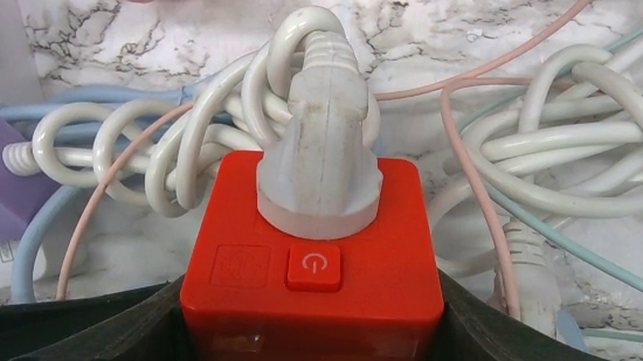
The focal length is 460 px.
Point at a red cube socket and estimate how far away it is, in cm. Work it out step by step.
Location: (312, 331)
Endpoints: (184, 284), (441, 296)
Size in the image = √((441 - 184)² + (296 - 284)²) = 257 px
Real size ≈ 5.6 cm
Distance from the camera = focal length · real size / size in the image = 460 · 5.6 / 257 = 10.0 cm
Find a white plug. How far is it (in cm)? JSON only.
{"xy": [317, 175], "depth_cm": 10.2}
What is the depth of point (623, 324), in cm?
21.9
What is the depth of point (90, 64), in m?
0.24
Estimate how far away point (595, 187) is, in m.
0.16
